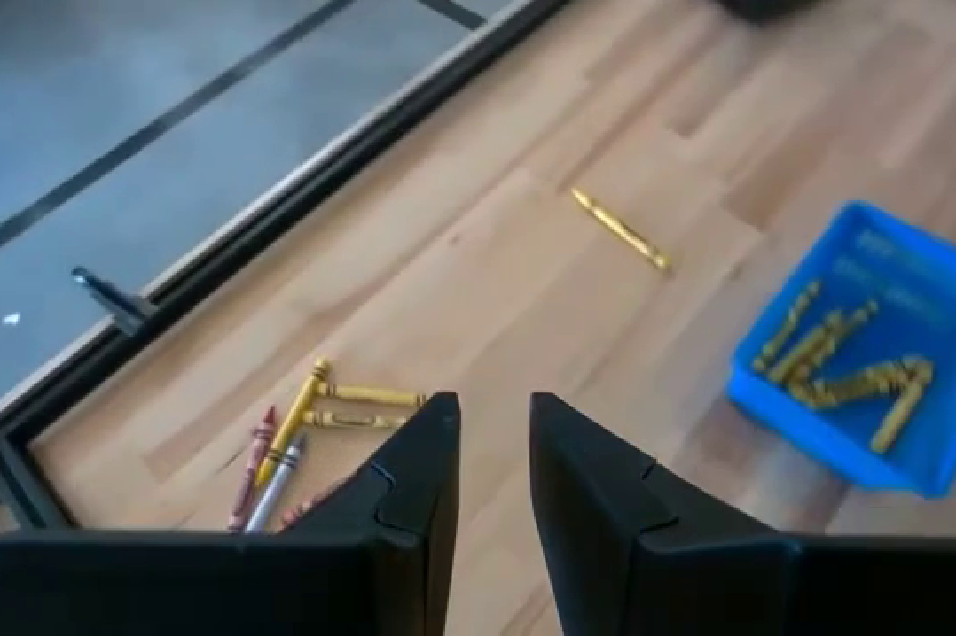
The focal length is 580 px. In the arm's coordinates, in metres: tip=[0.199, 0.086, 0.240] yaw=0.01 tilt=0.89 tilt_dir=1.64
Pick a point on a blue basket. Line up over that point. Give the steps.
Blue basket: at (877, 261)
Spot straight below the gripper: (498, 580)
Gap right in the image: about 0.257 m
Gap up in the image: about 0.183 m
Image right, in the arm's axes = (cos(yaw), sin(yaw)) = (cos(0.01), sin(0.01)) = (1.000, 0.010)
Image up, in the arm's axes = (-sin(yaw), cos(yaw)) = (-0.010, 1.000)
Move = gap right * image right + gap up * image up = 0.257 * (1.000, 0.010) + 0.183 * (-0.010, 1.000) = (0.255, 0.186) m
Target = tip + move = (0.199, 0.086) + (0.255, 0.186) = (0.454, 0.272) m
Length of the move = sqrt(0.255^2 + 0.186^2) = 0.316 m
Lined up before the move (within 0.02 m)? 0.316 >= 0.02, so no
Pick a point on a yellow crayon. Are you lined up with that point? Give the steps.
Yellow crayon: at (353, 394)
Spot straight below the gripper: (498, 580)
Gap right in the image: about -0.090 m
Gap up in the image: about 0.114 m
Image right, in the arm's axes = (cos(yaw), sin(yaw)) = (cos(0.01), sin(0.01)) = (1.000, 0.010)
Image up, in the arm's axes = (-sin(yaw), cos(yaw)) = (-0.010, 1.000)
Move = gap right * image right + gap up * image up = -0.090 * (1.000, 0.010) + 0.114 * (-0.010, 1.000) = (-0.091, 0.113) m
Target = tip + move = (0.199, 0.086) + (-0.091, 0.113) = (0.108, 0.199) m
Length of the move = sqrt((-0.091)^2 + 0.113^2) = 0.145 m
Lined up (within 0.02 m)? 0.145 >= 0.02, so no
